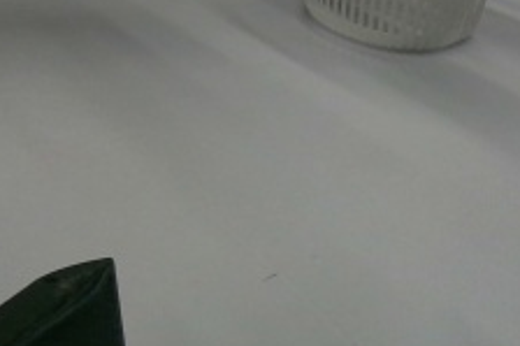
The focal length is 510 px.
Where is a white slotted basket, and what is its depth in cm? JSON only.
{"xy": [409, 8], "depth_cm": 30.2}
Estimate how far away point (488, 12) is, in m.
0.38
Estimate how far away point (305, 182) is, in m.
0.23
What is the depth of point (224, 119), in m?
0.26
